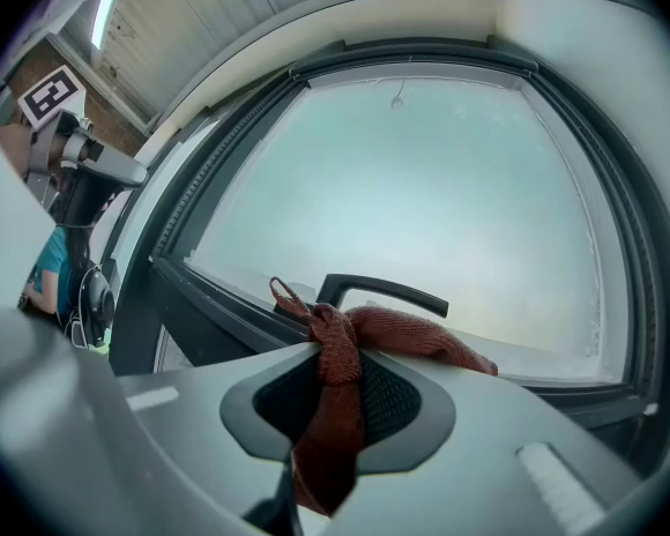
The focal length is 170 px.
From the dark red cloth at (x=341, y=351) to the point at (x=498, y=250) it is 219 millimetres.
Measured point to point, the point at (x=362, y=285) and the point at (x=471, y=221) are 169 millimetres apart.
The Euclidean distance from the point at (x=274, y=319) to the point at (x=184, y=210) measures 370 millimetres.
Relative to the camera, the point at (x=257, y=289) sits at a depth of 257 millimetres.
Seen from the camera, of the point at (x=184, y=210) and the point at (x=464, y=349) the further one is the point at (x=184, y=210).
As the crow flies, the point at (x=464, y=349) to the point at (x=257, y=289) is 262 millimetres.
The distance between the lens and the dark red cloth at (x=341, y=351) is 88 millimetres.
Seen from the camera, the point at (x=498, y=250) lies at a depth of 164 millimetres.
